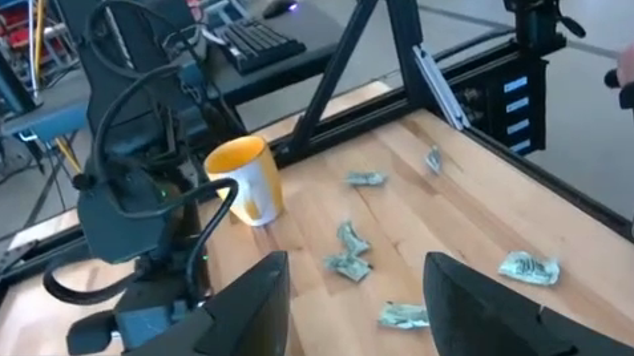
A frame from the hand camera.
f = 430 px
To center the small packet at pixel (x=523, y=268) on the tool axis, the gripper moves 0.180 meters to the right and 0.146 meters down.
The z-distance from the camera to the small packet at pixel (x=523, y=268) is 0.401 meters.
